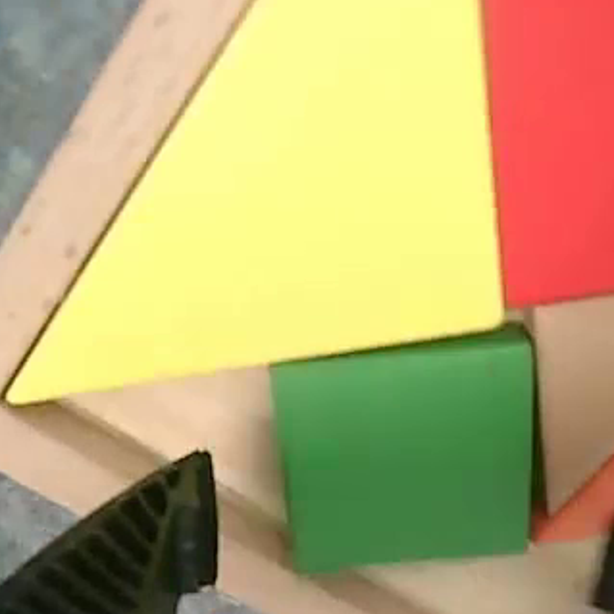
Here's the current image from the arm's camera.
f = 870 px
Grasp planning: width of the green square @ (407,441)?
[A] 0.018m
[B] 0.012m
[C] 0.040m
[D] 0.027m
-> C
